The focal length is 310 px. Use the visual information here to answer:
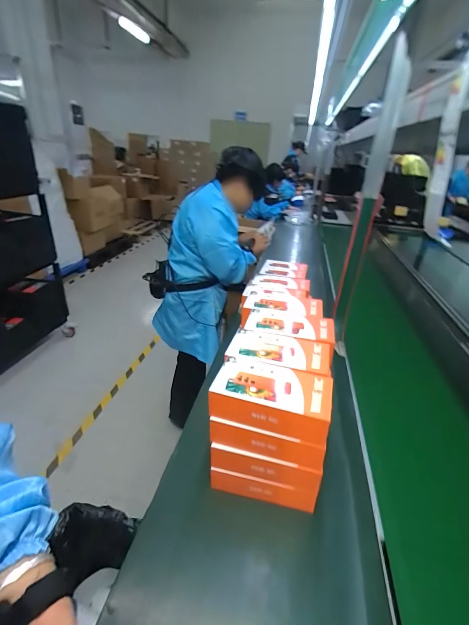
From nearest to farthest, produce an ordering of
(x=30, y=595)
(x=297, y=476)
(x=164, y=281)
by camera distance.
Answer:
(x=30, y=595), (x=297, y=476), (x=164, y=281)

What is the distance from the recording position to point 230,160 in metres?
1.120

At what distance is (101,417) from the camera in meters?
1.770

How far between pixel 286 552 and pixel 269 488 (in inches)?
3.53

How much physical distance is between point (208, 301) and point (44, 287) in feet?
4.106

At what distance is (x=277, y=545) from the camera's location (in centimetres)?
49.3

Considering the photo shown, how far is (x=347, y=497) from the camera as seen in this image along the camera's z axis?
55.4 cm

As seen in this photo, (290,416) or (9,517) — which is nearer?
(9,517)

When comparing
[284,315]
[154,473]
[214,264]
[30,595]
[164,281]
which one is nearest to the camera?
[30,595]

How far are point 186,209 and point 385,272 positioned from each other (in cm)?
137.3

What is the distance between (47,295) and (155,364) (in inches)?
31.08

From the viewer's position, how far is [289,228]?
2.781 metres

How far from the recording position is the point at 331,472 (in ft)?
1.984

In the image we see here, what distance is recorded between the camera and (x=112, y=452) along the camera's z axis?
5.557 ft

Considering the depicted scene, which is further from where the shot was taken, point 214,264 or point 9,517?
point 214,264

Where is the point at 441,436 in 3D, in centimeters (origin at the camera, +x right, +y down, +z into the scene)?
(69.5, 41.7, 102.6)

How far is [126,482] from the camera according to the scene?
5.334ft

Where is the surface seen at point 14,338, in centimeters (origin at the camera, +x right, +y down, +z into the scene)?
(-128.0, 15.3, 177.9)

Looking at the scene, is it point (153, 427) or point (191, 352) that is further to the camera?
point (153, 427)

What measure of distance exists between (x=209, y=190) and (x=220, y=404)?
2.838 ft

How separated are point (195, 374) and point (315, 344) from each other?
2.883ft

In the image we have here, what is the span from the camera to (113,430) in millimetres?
1762

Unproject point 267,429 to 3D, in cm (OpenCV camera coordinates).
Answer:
(5.2, 18.3, 47.9)
